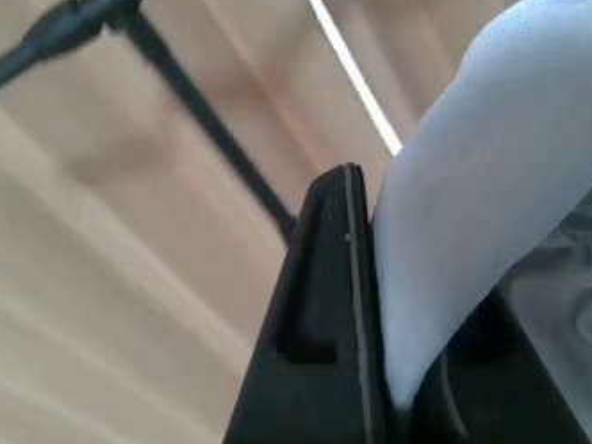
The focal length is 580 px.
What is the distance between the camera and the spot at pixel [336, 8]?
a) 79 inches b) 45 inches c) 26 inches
c
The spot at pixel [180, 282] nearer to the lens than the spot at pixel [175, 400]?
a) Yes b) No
a
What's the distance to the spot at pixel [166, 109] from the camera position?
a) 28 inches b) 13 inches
a
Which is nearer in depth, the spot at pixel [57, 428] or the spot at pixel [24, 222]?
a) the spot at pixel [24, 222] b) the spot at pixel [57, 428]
a
